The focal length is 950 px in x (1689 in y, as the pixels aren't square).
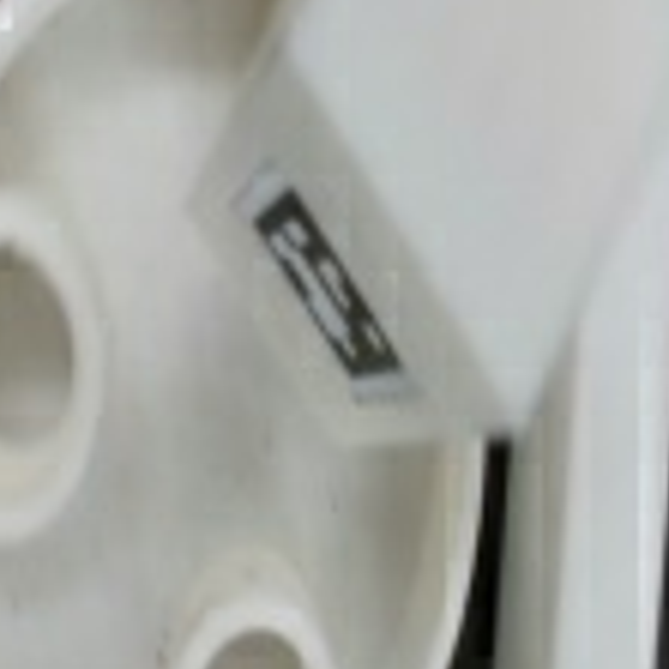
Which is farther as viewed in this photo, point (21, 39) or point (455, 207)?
point (21, 39)

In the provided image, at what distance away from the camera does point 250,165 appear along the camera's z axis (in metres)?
0.126

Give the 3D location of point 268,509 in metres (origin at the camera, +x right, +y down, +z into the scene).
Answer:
(-0.013, 0.019, 0.185)

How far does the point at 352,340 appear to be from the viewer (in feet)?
0.436

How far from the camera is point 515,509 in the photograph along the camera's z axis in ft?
0.635

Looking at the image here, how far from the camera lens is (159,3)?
172mm

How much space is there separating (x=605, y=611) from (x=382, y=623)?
0.043m

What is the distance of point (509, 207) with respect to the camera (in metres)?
0.103

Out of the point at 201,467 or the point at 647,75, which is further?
the point at 201,467

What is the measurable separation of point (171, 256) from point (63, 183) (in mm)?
20

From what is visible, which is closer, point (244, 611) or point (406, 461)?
point (244, 611)

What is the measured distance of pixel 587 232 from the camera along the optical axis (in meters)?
0.104

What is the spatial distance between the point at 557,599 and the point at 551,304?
3.13 inches

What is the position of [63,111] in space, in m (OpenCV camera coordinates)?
(-0.048, -0.022, 0.171)

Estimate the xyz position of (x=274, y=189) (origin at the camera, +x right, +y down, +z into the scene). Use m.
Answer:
(-0.008, -0.011, 0.125)

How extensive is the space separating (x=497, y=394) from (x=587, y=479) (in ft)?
0.252

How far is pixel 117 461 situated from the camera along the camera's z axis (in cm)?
17.9

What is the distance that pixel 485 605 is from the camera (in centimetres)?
20.4

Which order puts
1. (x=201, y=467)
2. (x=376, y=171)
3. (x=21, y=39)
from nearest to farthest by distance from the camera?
(x=376, y=171), (x=21, y=39), (x=201, y=467)

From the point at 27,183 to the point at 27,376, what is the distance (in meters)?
0.020

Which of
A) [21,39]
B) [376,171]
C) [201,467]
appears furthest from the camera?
[201,467]

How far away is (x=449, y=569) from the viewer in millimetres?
171

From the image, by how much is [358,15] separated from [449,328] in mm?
21
